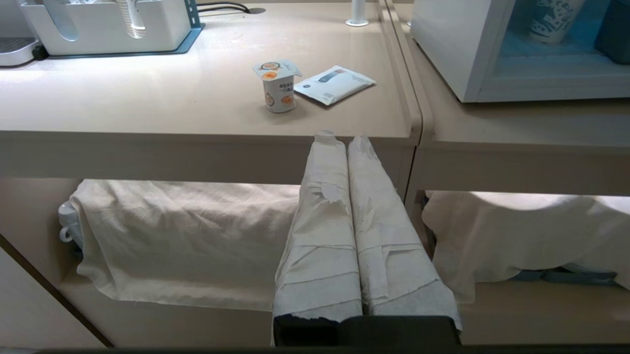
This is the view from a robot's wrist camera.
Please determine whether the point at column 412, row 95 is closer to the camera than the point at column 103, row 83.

Yes

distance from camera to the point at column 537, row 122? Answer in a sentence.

That's 19.3 in.

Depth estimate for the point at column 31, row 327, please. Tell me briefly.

39.3 in.

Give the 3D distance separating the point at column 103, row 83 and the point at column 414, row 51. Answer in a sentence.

It comes to 23.6 in.

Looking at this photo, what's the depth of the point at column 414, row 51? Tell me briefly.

Roughly 27.0 in.

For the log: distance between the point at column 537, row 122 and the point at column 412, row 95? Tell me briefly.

Close to 7.3 in.

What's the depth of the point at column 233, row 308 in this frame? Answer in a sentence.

The depth is 32.6 in.

